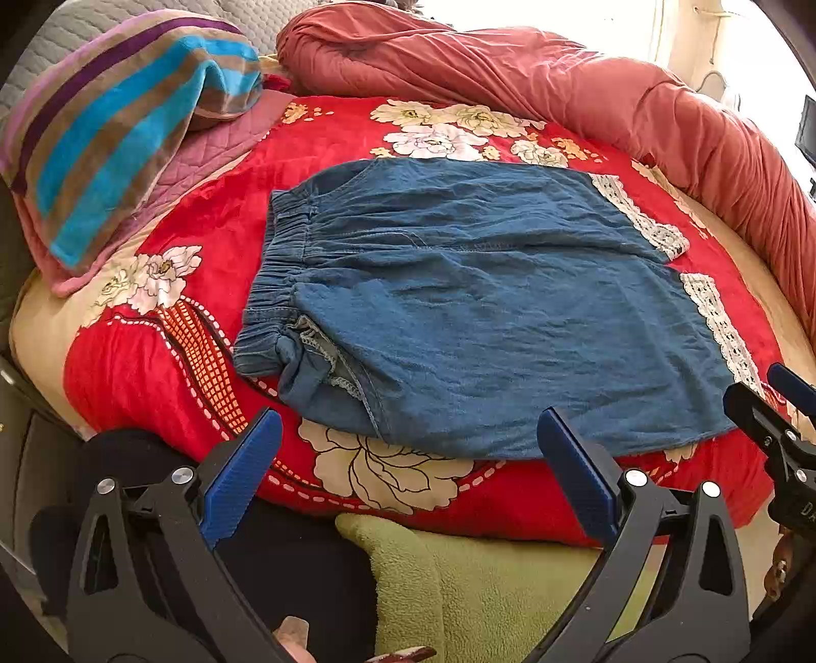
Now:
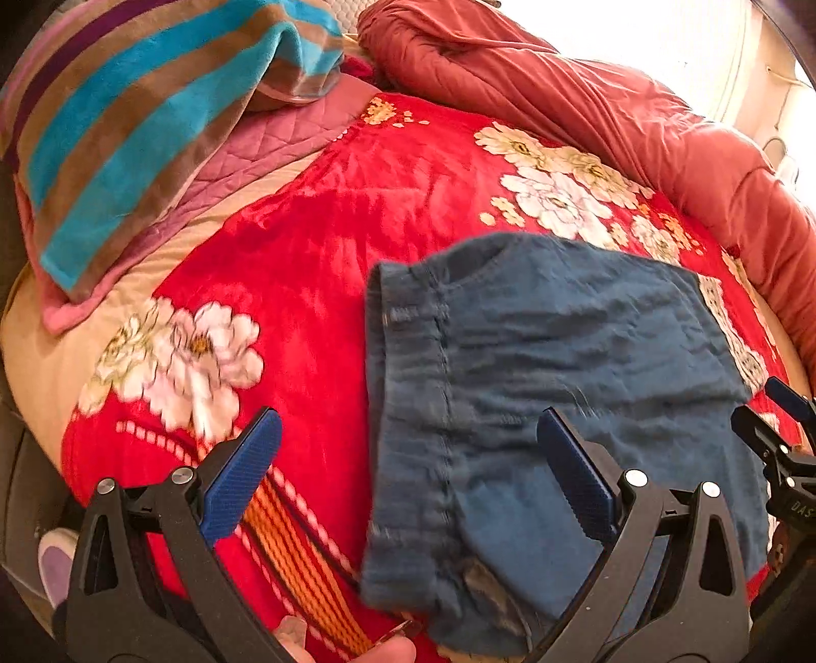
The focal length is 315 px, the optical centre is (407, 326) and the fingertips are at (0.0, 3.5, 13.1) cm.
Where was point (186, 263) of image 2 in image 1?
[156, 231]
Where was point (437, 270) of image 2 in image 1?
[309, 188]
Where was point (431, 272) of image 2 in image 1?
[304, 190]
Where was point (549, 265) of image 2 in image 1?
[400, 173]
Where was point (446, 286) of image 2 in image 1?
[315, 196]
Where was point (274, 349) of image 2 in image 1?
[209, 253]
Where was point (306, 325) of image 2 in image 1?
[230, 238]
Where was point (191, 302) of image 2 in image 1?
[160, 250]
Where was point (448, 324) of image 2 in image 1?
[315, 215]
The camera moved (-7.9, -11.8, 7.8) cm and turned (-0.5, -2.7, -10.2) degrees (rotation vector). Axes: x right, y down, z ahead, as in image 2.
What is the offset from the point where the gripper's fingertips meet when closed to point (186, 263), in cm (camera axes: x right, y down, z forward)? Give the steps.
Match in image 1: (156, 231)
Lens distortion: too large to triangulate
Estimated depth ≈ 21.3 cm
Right of the camera ≈ -18.5 cm
Down from the camera ≈ -5.2 cm
From the fingertips = (right, down, depth) - fingertips = (-18.5, -5.2, 21.3) - (0.0, 3.5, 13.1) = (-18.5, -8.7, 8.2) cm
Would closing now pinch that exact spot? no
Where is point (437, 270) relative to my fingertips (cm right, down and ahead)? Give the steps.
Match in image 1: (309, 188)
Lens distortion: too large to triangulate
Estimated depth ≈ 21.1 cm
Right of the camera = (x - centre x) * depth / focal length = (437 - 407) * 21.1 / 315 = 2.0 cm
Down from the camera = (y - centre y) * depth / focal length = (270 - 326) * 21.1 / 315 = -3.8 cm
From the fingertips = (right, down, depth) - fingertips = (2.0, -3.8, 21.1) - (0.0, 3.5, 13.1) = (2.0, -7.3, 8.0) cm
Would closing now pinch that exact spot? no
